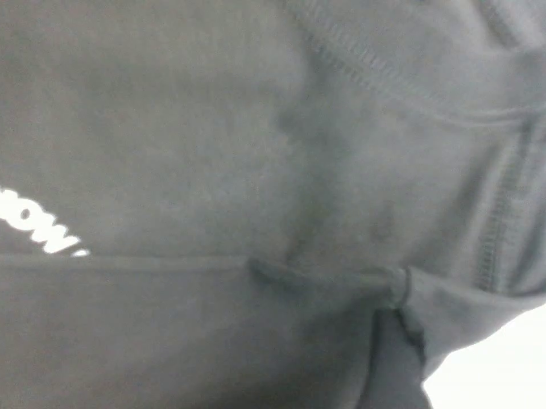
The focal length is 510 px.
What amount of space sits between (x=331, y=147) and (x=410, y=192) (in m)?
0.031

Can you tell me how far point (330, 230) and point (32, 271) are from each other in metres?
0.091

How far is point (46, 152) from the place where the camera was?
0.155 metres

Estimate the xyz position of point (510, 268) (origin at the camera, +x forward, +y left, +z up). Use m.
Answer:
(0.170, -0.080, -0.022)

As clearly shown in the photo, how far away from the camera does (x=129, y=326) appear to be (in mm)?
160

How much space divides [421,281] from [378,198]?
1.19 inches

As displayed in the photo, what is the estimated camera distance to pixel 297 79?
16.6cm

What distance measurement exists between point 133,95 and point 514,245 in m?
0.132

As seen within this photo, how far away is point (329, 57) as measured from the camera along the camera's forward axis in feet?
0.553

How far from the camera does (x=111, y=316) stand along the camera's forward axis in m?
0.160

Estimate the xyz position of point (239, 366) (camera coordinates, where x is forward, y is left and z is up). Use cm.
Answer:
(16.4, 1.0, -5.1)

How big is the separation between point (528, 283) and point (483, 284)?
1.6 centimetres

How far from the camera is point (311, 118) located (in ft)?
0.550

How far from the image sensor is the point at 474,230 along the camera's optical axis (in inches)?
6.70

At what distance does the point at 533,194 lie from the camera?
17.2 centimetres

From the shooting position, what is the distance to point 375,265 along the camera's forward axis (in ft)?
0.547

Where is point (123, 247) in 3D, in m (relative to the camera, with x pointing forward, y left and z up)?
(0.161, 0.046, -0.013)

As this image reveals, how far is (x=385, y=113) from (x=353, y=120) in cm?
1.2
